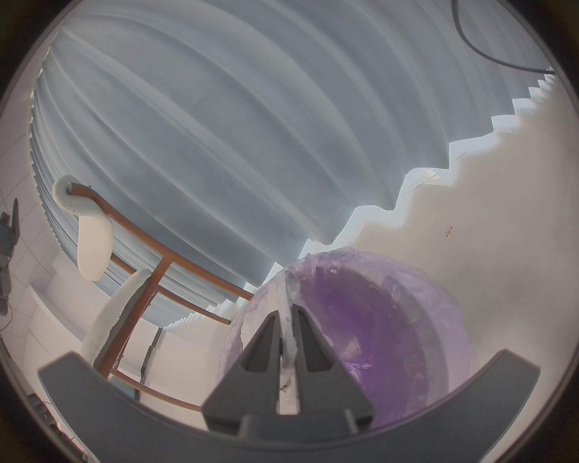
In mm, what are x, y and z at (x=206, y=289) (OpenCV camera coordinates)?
(-448, 315, 763)

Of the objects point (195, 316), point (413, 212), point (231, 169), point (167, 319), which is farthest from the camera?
point (167, 319)

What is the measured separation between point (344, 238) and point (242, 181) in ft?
1.187

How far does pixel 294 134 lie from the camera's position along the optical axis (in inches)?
14.27

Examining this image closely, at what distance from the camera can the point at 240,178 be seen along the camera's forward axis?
442mm

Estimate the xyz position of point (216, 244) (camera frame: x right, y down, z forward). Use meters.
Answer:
(-0.277, 0.049, 0.566)

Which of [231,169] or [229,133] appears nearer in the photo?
[229,133]

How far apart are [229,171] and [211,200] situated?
10.1cm

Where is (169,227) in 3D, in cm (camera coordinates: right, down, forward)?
(-43.5, -1.4, 48.8)

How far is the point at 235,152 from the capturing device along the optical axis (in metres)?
0.322

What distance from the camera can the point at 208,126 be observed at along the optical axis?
0.285 metres

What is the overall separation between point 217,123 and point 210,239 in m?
0.403

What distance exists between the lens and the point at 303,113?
12.03 inches

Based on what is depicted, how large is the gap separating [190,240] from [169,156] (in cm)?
30.6

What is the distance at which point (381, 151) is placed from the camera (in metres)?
0.335

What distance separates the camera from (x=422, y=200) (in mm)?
343

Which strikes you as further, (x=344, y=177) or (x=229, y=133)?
(x=344, y=177)

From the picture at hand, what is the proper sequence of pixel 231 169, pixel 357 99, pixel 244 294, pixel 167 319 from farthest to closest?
1. pixel 167 319
2. pixel 244 294
3. pixel 231 169
4. pixel 357 99

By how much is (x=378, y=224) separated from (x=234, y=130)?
459 mm

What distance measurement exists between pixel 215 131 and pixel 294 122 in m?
0.190

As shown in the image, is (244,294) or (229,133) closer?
(229,133)

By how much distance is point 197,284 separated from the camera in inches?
29.09

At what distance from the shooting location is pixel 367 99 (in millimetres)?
285
